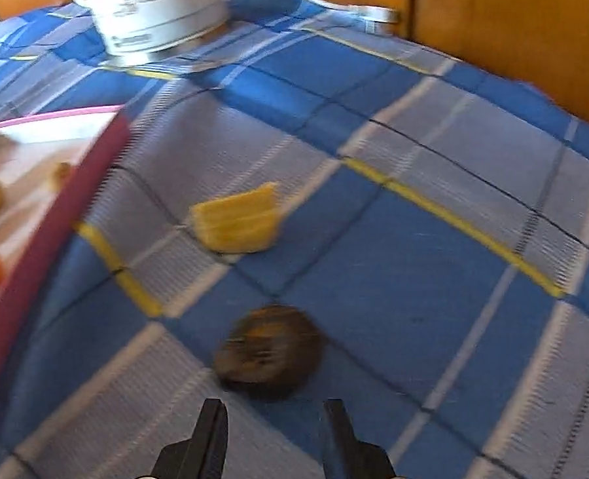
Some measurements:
**Depth reading at the spot at (401, 73) (cm)? Roughly is fine.**
34 cm

**Tell me the distance between the spot at (105, 96) and the spot at (401, 73). I need it in cm. Roughly is fine.**
29 cm

**Depth to the spot at (561, 353), please. I need it in cm. Roughly is fine.**
18 cm

**Say the depth of the spot at (19, 100). I need it in cm. Roughly is fine.**
39 cm

**the spot at (91, 213) or the spot at (105, 96) nearer to camera**
The spot at (91, 213)

